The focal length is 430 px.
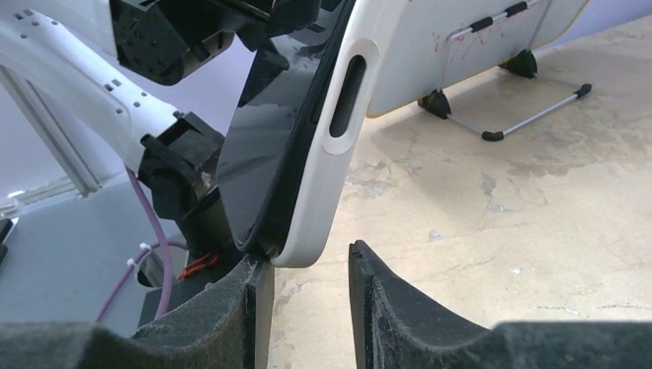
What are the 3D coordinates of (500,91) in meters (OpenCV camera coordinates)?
(0.249, -0.133, 0.624)

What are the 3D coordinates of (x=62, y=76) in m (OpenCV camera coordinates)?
(-0.247, -0.101, 0.399)

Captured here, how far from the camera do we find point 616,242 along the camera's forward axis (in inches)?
14.04

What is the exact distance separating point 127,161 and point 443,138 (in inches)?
14.83

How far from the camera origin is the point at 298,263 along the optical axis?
0.121 metres

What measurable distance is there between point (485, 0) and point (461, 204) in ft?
0.758

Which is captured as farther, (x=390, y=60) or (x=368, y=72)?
(x=390, y=60)

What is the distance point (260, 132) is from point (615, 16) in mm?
822

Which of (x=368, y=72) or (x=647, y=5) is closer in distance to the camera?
(x=368, y=72)

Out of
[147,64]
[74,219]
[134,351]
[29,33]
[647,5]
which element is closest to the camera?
[134,351]

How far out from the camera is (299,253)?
118mm

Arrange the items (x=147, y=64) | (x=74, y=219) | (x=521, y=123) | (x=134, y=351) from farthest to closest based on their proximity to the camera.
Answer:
(x=74, y=219) → (x=521, y=123) → (x=147, y=64) → (x=134, y=351)

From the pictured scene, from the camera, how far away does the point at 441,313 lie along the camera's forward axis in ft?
0.277

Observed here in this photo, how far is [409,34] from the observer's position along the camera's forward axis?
0.470 metres

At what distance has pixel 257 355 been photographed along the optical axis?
3.78 inches

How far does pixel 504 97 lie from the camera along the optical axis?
0.609m

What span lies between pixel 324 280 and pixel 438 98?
321 millimetres

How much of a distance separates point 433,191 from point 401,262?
11.0cm

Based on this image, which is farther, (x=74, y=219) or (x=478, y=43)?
(x=74, y=219)

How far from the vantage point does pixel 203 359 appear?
0.173 ft

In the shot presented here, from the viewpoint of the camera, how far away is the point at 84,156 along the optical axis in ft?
2.293

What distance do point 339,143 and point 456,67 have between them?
0.528m

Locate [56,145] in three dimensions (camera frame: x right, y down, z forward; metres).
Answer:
(-0.426, -0.062, 0.667)
